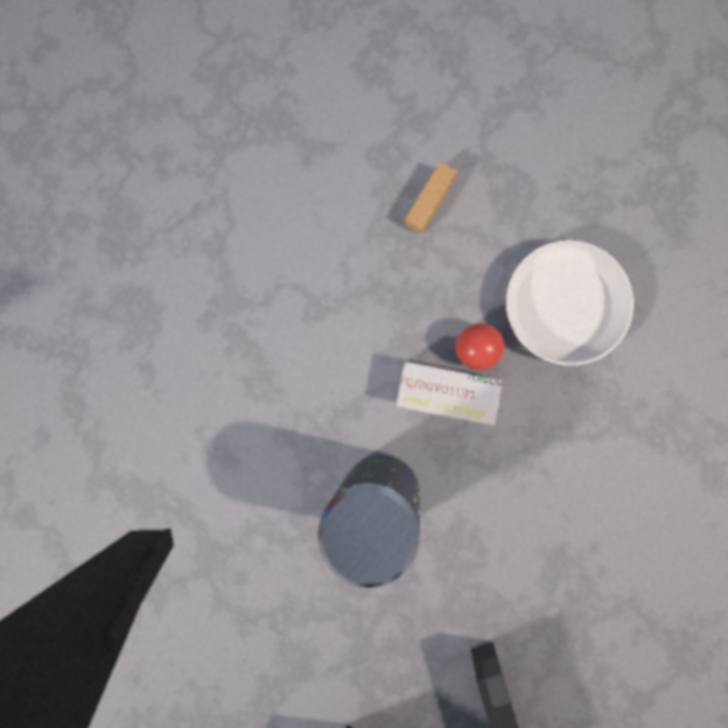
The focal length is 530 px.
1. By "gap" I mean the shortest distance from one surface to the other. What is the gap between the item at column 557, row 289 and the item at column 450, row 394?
1.4 in
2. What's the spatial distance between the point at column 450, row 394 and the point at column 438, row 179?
7.3 in
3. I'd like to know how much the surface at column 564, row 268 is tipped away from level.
0 deg
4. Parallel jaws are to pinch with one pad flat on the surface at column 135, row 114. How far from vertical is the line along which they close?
0 deg
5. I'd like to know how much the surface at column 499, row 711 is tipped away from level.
1 deg
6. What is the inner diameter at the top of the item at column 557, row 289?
4.0 in
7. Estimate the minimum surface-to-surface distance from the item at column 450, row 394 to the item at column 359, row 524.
1.7 in
